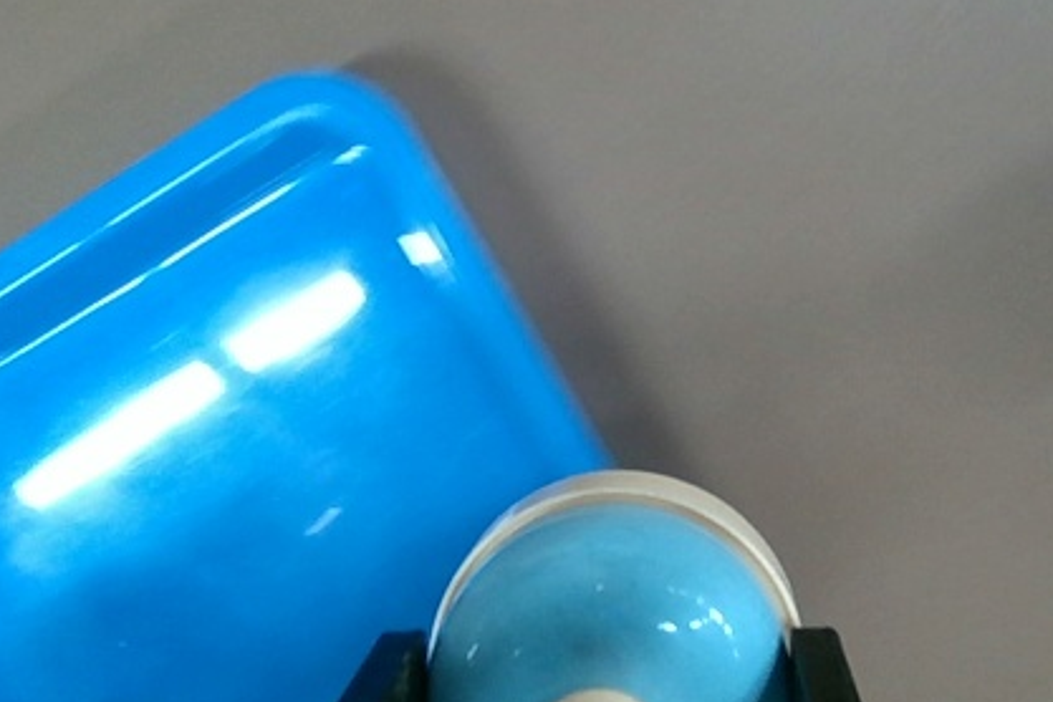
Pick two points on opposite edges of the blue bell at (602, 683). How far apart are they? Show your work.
Real size ≈ 5.3 cm
Edges: (430, 683), (786, 683)
Apparent size = 786 − 430 = 356 px
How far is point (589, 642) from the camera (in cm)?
13.5
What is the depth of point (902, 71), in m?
0.315
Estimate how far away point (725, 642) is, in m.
0.139
